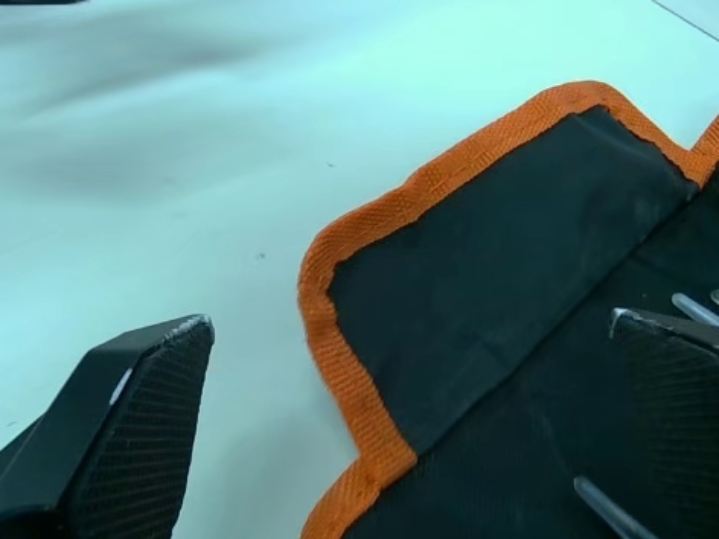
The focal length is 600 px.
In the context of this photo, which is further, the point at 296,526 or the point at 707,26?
the point at 707,26

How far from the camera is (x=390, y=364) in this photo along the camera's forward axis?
0.435 ft

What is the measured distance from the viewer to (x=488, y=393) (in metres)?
0.132

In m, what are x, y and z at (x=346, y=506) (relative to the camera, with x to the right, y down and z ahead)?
(-0.002, 0.046, 0.115)

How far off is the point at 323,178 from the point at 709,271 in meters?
0.107

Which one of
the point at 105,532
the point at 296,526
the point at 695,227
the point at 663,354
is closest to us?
the point at 105,532

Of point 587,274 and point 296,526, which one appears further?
point 587,274

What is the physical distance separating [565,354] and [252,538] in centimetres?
8.1

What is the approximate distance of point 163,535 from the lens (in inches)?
3.13

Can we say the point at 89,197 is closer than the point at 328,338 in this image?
No

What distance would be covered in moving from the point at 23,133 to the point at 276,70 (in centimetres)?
8.5

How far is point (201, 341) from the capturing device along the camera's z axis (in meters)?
0.098

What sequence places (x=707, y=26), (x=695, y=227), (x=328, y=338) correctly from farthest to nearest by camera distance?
(x=707, y=26), (x=695, y=227), (x=328, y=338)

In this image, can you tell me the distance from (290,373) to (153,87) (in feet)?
0.421

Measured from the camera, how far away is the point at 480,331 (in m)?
0.140

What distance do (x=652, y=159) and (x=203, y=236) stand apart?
0.126m

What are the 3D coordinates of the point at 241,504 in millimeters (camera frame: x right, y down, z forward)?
(-22, 43, 109)

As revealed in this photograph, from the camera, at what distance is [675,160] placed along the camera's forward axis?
0.561 ft

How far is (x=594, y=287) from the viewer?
0.496 feet

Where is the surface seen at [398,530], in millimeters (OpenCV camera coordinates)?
(7, 50, 113)

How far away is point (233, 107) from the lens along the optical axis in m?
0.201

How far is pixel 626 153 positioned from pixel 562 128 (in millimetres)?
19

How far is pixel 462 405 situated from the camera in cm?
13.0
